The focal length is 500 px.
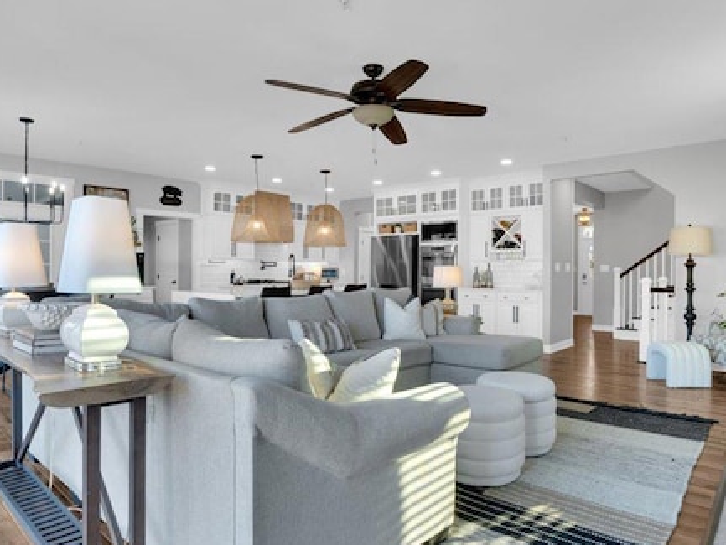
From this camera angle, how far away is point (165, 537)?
5.90 feet

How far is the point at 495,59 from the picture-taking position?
11.4ft

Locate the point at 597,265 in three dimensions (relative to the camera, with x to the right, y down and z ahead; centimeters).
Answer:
(452, -13, 944)

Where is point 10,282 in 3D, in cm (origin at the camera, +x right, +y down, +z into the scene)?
(-198, 6, 297)

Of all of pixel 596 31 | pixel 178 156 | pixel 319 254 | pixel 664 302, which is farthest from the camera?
pixel 319 254

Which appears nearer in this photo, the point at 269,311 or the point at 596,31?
the point at 596,31

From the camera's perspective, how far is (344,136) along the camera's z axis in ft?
18.1

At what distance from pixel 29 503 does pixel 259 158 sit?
5048mm

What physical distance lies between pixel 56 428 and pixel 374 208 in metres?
6.87

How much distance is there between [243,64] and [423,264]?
17.3 ft

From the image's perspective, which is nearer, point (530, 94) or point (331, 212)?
point (530, 94)

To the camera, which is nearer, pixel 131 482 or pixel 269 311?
pixel 131 482

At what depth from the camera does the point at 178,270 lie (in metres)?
8.59

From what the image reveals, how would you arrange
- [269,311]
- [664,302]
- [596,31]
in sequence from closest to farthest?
1. [596,31]
2. [269,311]
3. [664,302]

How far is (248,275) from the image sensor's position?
9.08m

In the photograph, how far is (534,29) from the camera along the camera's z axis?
9.96 ft

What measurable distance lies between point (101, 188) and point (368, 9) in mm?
5851

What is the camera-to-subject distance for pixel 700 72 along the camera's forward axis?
3.64 meters

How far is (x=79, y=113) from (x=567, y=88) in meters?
4.40

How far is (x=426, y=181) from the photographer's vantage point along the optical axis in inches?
324

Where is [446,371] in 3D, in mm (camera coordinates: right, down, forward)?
(722, 842, 4246)

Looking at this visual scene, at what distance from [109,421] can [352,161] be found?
5249 mm

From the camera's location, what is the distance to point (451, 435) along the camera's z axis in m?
1.99
